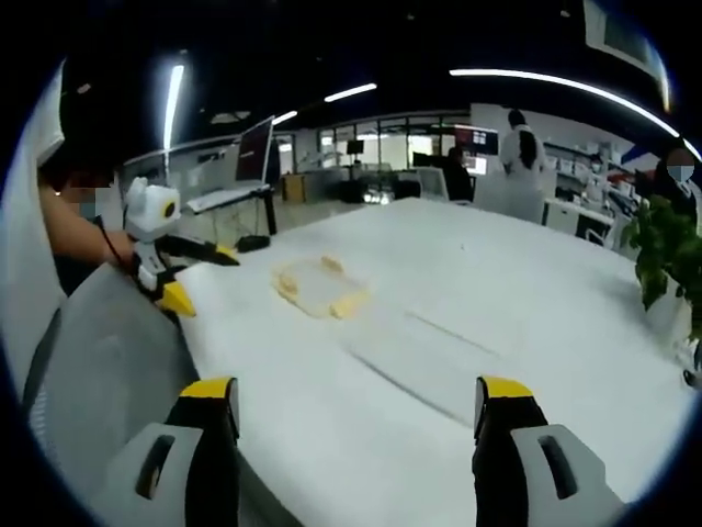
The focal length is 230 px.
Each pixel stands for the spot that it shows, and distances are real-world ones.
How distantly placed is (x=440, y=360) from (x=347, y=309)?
159 mm

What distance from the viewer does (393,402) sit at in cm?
20.3

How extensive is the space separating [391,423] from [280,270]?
375 millimetres

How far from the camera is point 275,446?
6.20 inches

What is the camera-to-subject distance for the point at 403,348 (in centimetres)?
27.1

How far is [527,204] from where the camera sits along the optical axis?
1600 mm

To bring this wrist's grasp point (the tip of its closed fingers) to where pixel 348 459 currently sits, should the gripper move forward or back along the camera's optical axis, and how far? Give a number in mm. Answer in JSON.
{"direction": "forward", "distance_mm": 22}

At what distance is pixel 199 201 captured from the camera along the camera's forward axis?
0.676 m

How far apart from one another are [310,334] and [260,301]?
0.421 ft

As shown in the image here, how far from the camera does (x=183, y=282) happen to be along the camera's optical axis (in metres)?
0.439

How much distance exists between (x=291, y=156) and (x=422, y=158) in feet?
11.329

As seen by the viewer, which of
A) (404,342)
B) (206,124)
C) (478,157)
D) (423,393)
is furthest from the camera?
(206,124)

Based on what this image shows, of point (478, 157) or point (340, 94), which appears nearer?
point (478, 157)

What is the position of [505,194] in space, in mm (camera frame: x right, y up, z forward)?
(1546, 769, 1941)

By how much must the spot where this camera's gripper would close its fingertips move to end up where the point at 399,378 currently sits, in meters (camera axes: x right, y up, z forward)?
(0.038, -0.063, 0.103)

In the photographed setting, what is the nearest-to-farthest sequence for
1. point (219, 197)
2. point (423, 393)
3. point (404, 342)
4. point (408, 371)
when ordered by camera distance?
point (423, 393), point (408, 371), point (404, 342), point (219, 197)

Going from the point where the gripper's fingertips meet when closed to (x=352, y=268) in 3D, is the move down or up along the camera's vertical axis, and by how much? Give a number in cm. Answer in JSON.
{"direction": "up", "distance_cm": 5.8}

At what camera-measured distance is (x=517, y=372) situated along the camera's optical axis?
20.9 cm

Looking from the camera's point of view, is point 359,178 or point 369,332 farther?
point 359,178

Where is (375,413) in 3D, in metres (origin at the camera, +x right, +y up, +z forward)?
(0.020, -0.139, 0.193)

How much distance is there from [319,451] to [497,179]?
2.853 meters

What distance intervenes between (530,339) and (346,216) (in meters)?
0.748

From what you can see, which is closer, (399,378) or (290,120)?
(399,378)

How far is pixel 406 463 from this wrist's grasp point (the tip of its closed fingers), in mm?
115

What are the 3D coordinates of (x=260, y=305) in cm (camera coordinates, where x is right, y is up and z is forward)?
(-15.6, -6.0, 36.0)

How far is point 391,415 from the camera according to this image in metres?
0.190

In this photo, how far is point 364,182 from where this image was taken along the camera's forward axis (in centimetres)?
492.4
